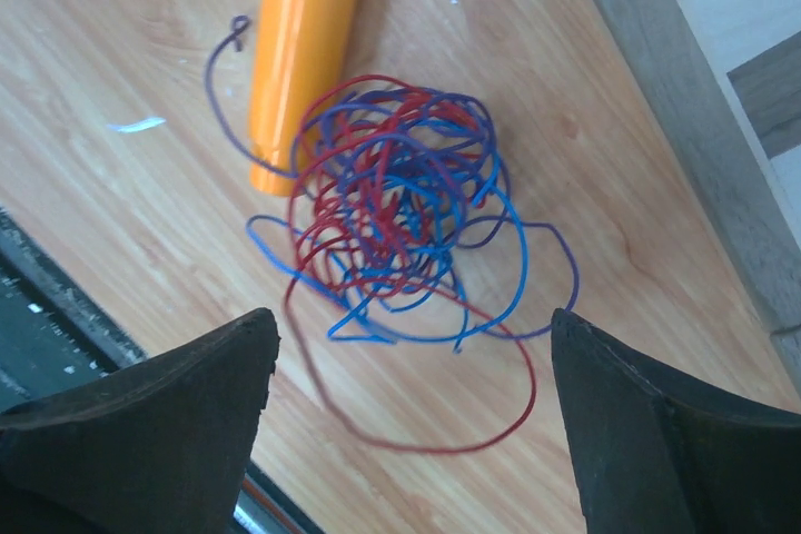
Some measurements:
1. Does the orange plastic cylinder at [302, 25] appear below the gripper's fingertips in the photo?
No.
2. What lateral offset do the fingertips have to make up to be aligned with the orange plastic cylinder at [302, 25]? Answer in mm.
Probably 38 mm to the left.
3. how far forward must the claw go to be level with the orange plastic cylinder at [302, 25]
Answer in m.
About 0.09 m, forward only.
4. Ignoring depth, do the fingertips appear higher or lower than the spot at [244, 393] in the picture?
In the picture, the fingertips appear higher than the spot at [244, 393].
